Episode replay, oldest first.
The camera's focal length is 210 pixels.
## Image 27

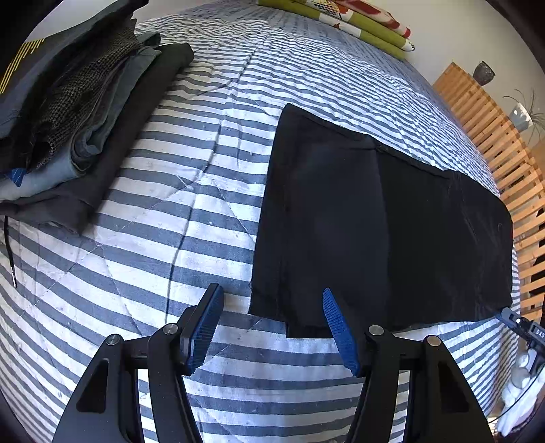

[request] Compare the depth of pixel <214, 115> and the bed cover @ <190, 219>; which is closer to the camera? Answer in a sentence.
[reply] That's the bed cover @ <190, 219>.
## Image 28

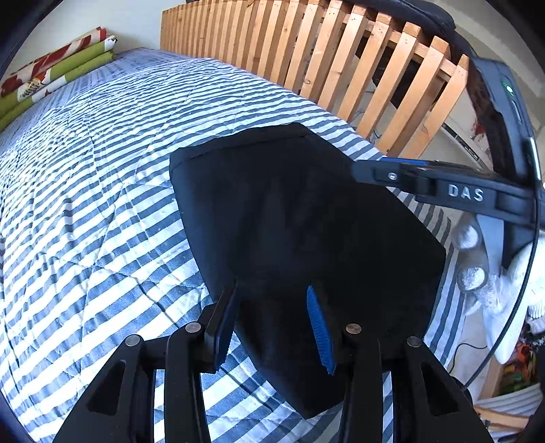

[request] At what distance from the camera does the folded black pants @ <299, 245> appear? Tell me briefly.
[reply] 6.4 inches or so.
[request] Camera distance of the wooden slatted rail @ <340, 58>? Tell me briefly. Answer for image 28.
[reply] 11.7 inches or so.
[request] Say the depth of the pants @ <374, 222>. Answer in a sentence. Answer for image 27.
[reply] It's about 6.7 inches away.
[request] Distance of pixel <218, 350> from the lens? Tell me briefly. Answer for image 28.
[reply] 2.7 inches or so.
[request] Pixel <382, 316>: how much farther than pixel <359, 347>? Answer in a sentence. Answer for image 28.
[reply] My estimate is 3.4 inches.
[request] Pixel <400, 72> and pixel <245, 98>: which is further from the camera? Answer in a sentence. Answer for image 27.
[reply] Pixel <400, 72> is the farther one.
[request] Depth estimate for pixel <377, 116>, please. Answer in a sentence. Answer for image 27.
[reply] It's about 10.1 inches away.
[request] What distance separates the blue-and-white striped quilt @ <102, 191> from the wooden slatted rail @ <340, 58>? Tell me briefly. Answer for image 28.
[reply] Just about 18.1 inches.
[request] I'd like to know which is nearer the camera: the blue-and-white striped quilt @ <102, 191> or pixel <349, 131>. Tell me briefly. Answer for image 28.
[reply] Should be the blue-and-white striped quilt @ <102, 191>.
